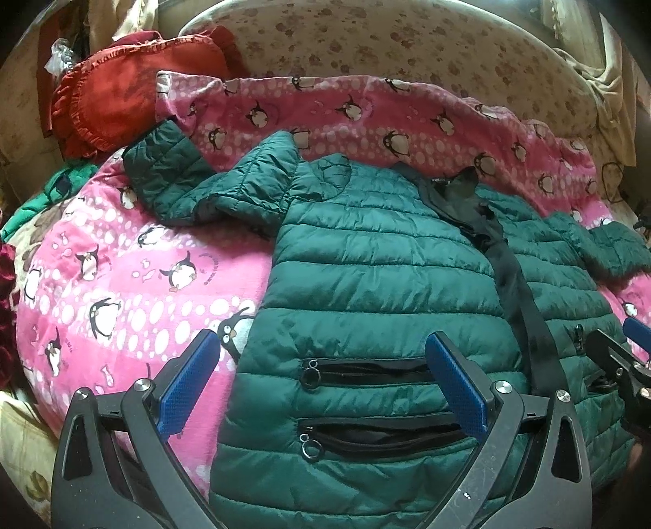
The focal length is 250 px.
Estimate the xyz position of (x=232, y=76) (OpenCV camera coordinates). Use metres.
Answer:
(-0.210, -0.443, 0.433)

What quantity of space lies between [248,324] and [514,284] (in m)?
0.245

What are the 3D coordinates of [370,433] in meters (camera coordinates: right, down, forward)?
(0.029, 0.098, 0.123)

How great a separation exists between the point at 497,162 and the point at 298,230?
0.444 meters

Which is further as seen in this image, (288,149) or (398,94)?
(398,94)

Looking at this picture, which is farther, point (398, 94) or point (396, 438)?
point (398, 94)

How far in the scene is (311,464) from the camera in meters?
0.111

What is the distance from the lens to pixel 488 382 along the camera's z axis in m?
0.067

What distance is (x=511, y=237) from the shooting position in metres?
0.260

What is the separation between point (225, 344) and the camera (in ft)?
0.590

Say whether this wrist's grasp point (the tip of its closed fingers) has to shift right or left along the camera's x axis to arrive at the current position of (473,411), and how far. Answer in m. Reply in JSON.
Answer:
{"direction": "right", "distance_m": 0.051}

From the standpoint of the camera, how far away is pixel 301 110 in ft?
1.356

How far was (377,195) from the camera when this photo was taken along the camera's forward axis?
30.5 centimetres

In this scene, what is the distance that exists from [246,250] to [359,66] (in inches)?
17.57

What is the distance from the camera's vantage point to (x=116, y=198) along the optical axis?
29.1 centimetres

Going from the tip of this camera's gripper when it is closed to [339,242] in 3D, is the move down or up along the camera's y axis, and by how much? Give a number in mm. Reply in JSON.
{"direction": "up", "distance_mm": 57}

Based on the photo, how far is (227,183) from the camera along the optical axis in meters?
0.249

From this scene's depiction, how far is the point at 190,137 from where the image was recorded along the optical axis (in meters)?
0.393

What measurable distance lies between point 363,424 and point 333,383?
0.034m

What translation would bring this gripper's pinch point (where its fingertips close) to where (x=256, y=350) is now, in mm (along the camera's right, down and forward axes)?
(-44, 21, 27)

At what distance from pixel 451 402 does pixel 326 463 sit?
0.083m

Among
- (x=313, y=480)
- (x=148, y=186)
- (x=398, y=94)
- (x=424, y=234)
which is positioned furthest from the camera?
(x=398, y=94)

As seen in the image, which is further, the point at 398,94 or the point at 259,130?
the point at 259,130

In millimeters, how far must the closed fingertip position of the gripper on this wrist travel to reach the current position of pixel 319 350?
36

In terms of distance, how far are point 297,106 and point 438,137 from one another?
0.913 feet

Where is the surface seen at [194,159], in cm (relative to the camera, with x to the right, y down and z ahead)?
(-22.1, -18.6, 36.7)

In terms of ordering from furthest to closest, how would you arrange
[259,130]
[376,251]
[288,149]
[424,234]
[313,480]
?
[259,130] > [288,149] > [424,234] > [376,251] > [313,480]
